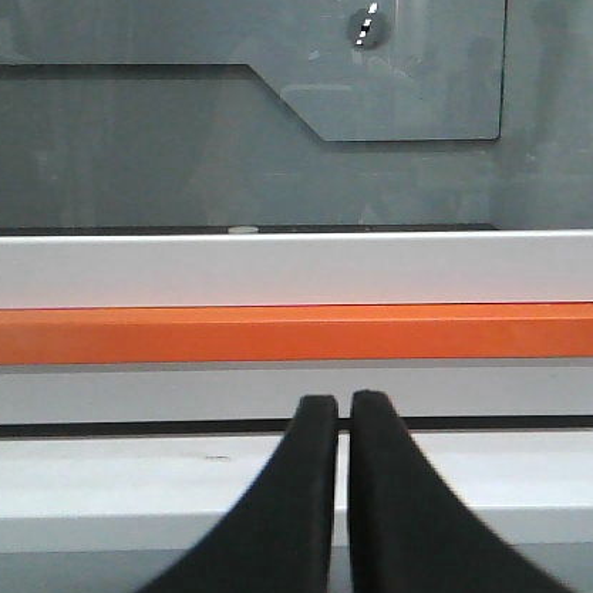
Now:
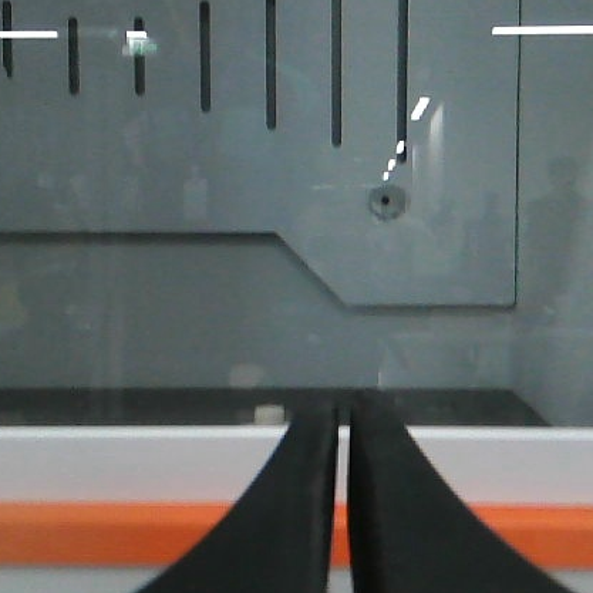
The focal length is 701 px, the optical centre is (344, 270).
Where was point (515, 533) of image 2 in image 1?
[493, 329]
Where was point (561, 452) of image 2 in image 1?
[544, 250]
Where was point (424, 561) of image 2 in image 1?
on the gripper
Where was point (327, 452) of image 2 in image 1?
on the gripper
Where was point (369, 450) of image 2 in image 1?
on the gripper
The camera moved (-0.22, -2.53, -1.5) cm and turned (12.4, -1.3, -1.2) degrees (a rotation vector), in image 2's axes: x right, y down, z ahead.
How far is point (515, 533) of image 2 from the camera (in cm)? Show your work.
In image 1: (493, 329)
Lens distortion: small
Without the rotation = (493, 329) rotated by (-12.4, 1.3, 1.2) degrees = (514, 491)
Parallax in y = 491 − 533 = -42 px
Pixels from centre = 491 − 270 = 221 px
Depth = (focal length × move down − pixels from centre × move ahead) / parallax = (701 × (-2.53) − 221 × (-1.5)) / (-42) = (-1773.53 − (-331.5)) / (-42) = -1442.03 / (-42) = 34.3 cm
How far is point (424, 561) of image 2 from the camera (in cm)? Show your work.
In image 1: it moves with the camera, so can't triangulate
Estimated depth ≈ 7.0 cm
